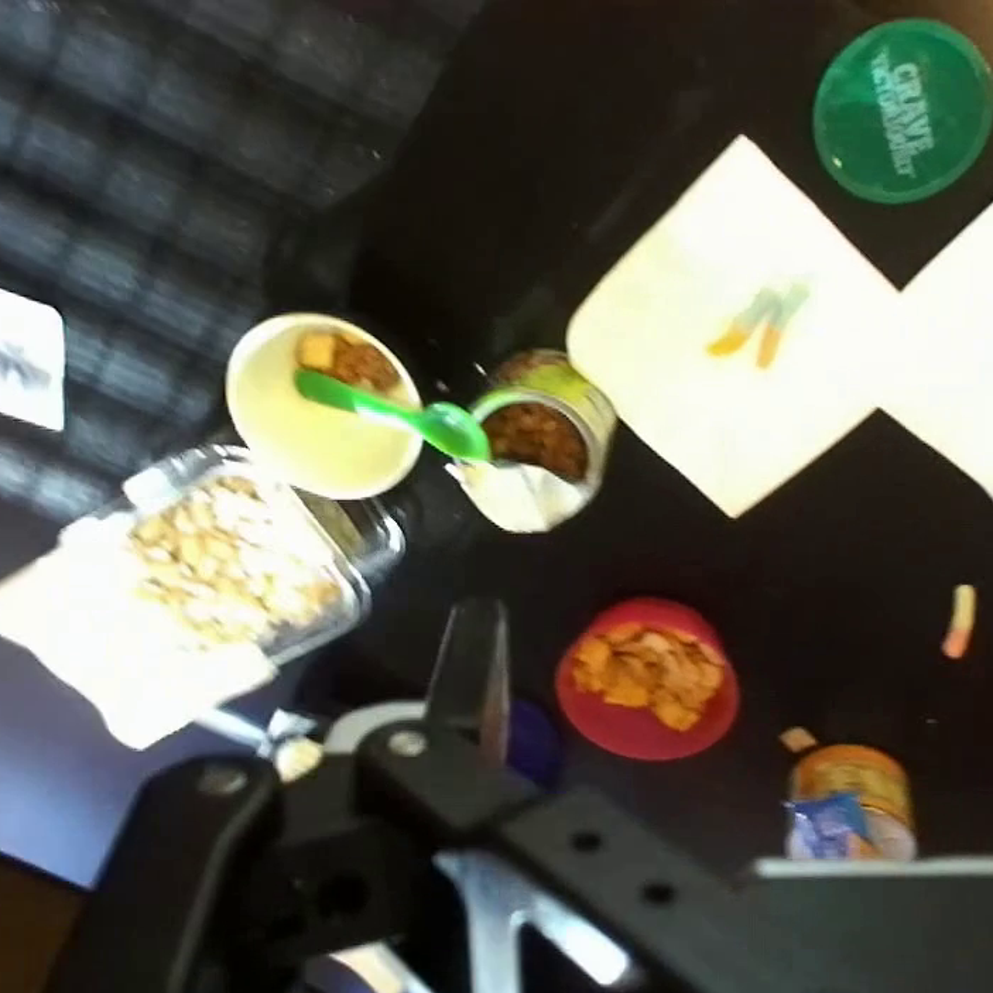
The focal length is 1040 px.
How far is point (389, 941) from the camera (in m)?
0.116
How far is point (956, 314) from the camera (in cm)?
57.4
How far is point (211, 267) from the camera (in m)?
0.636
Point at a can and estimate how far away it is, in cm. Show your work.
Position in the image: (843, 767)
Opposite edges: (803, 755), (914, 824)
Size in pixels = sqrt((914 - 803)^2 + (824 - 755)^2) = 131 px
Physical size ≈ 8.9 cm
Depth = focal length * physical size / size in pixels = 1040 * 8.9 / 131 = 70.7 cm
